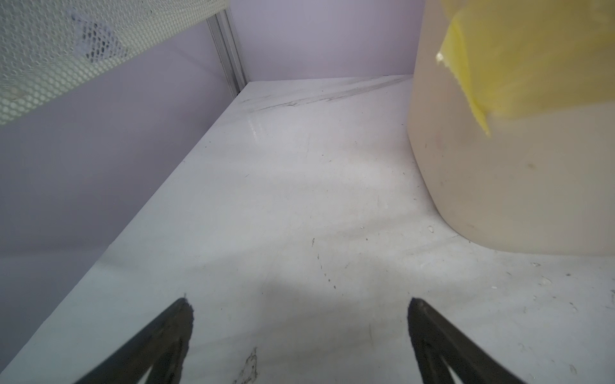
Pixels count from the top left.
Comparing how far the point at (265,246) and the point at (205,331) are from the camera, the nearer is the point at (205,331).
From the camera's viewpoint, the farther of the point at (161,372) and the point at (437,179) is the point at (437,179).
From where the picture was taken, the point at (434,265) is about 156mm away.
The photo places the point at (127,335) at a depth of 160mm.
